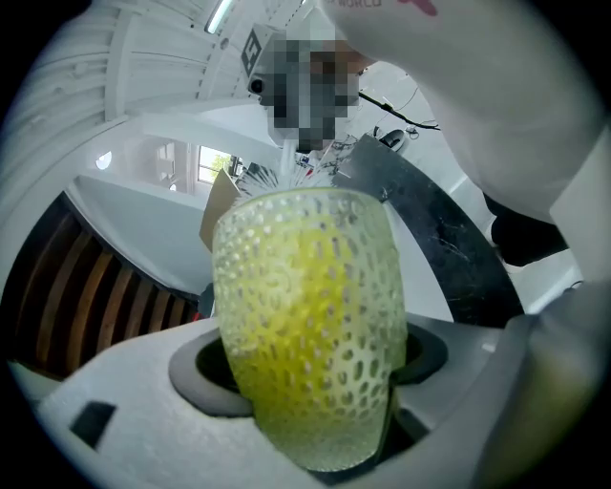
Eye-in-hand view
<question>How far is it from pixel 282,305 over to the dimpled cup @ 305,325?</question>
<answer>0.4 inches</answer>
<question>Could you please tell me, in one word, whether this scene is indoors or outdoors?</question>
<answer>Indoors</answer>
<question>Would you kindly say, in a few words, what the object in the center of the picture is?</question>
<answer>A textured, translucent cup</answer>
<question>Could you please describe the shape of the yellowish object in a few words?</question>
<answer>Rounded, roughly cylindrical, with an open top</answer>
